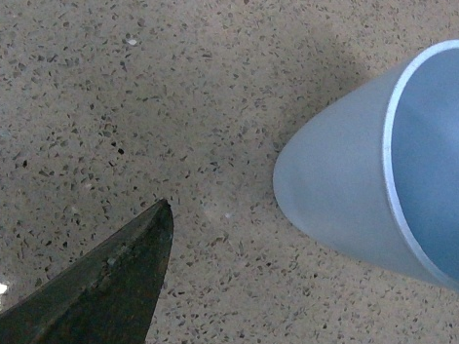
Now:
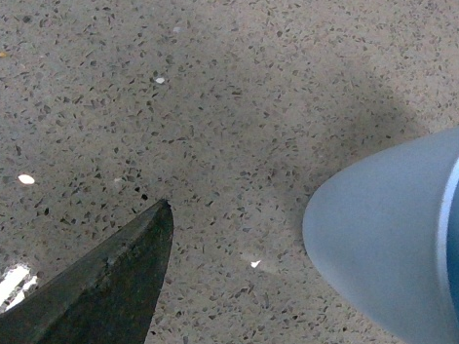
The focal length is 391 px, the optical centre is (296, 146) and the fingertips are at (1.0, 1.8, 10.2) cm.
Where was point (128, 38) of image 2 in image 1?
[99, 1]
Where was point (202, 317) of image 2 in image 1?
[180, 263]
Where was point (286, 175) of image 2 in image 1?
[256, 133]
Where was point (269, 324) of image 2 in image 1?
[244, 270]
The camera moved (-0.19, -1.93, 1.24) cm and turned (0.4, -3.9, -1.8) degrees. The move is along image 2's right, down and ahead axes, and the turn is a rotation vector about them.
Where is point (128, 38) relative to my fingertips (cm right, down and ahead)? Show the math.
Match in image 1: (99, 1)
Lens distortion: small
Corrected for the turn = (99, 1) rotated by (-0.4, 3.9, 1.8) degrees = (136, 3)
Disparity in y = 3 - 38 = -35 px
Pixels from centre = 3 - 146 = -143 px
Depth = (focal length · move down - pixels from centre · move ahead) / disparity = (391 · (-1.93) - (-143) · 1.24) / (-35) = (-754.63 - (-177.32)) / (-35) = -577.31 / (-35) = 16.5 cm
Right of the camera = (x - centre x) · depth / focal length = (128 - 296) · 16.5 / 391 = -7.1 cm
Down from the camera = (y - centre y) · depth / focal length = (38 - 146) · 16.5 / 391 = -4.6 cm
From the fingertips = (right, down, depth) - fingertips = (-7.1, -4.6, 16.5) - (1.0, 1.8, 10.2) = (-8.1, -6.4, 6.3) cm
If I closed now, would that point be between the fingertips? no
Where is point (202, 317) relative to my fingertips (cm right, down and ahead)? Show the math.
Match in image 1: (180, 263)
Lens distortion: small
Corrected for the turn = (180, 263) rotated by (-0.4, 3.9, 1.8) degrees = (205, 261)
Disparity in y = 261 - 317 = -56 px
Pixels from centre = 261 - 146 = 115 px
Depth = (focal length · move down - pixels from centre · move ahead) / disparity = (391 · (-1.93) - 115 · 1.24) / (-56) = (-754.63 - 142.6) / (-56) = -897.23 / (-56) = 16.0 cm
Right of the camera = (x - centre x) · depth / focal length = (202 - 296) · 16.0 / 391 = -3.8 cm
Down from the camera = (y - centre y) · depth / focal length = (317 - 146) · 16.0 / 391 = 7.0 cm
From the fingertips = (right, down, depth) - fingertips = (-3.8, 7.0, 16.0) - (1.0, 1.8, 10.2) = (-4.8, 5.2, 5.8) cm
If I closed now, would that point be between the fingertips? no
